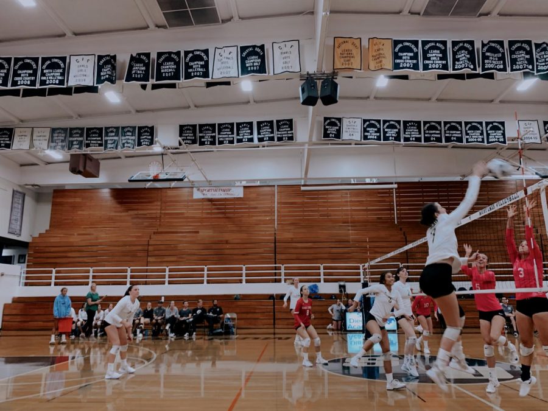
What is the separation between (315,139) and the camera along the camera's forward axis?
18250 mm

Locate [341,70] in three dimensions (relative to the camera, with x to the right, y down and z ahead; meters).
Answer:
(1.88, -3.76, 11.23)

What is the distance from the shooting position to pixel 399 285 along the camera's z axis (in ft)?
26.4

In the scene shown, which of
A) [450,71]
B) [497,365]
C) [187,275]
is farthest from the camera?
[187,275]

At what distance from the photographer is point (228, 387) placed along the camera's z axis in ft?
21.5

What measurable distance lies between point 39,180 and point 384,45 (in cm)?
1892

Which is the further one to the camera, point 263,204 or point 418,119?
point 263,204

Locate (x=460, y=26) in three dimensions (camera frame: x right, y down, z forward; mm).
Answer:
(5641, -5411, 12148)

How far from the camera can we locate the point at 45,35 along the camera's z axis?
40.7ft

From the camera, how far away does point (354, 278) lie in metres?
19.0

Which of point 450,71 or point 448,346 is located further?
point 450,71

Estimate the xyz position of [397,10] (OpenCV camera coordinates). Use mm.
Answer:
(3776, -5938, 12250)

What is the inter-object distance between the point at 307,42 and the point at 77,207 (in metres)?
16.6

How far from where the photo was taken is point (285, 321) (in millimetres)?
18312

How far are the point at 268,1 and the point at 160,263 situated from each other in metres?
13.3

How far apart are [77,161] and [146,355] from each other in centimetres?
1149

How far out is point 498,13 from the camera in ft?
39.6

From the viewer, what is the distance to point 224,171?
20.9 meters

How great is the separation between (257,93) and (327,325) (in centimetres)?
1060

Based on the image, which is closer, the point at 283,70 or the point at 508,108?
the point at 283,70

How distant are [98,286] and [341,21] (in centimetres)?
1520

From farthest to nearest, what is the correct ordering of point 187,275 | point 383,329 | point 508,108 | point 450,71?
point 187,275 > point 508,108 > point 450,71 > point 383,329

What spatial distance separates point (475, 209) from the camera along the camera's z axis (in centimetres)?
2041
